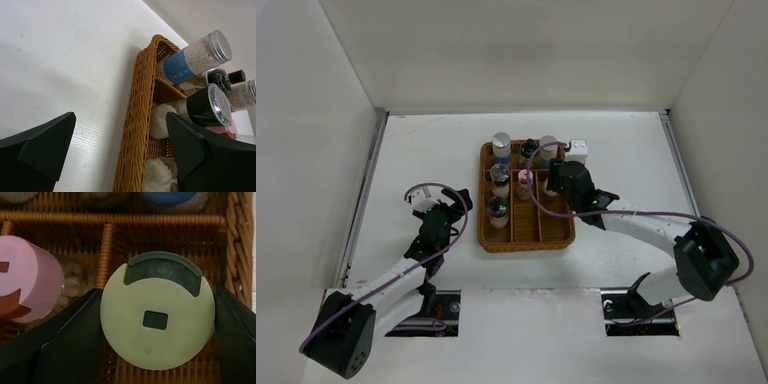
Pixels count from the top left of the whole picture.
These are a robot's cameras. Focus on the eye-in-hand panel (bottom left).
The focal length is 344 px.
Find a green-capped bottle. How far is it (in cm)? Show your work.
Pixel: (158, 320)
Opposite edges: (157, 251), (157, 369)
Size in pixels = 369 − 251 = 118 px
True size ≈ 4.3 cm
Depth = focal length × true size / size in pixels = 344 × 4.3 / 118 = 12.5 cm
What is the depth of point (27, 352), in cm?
8.0
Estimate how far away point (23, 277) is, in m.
0.189
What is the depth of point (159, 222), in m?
0.250
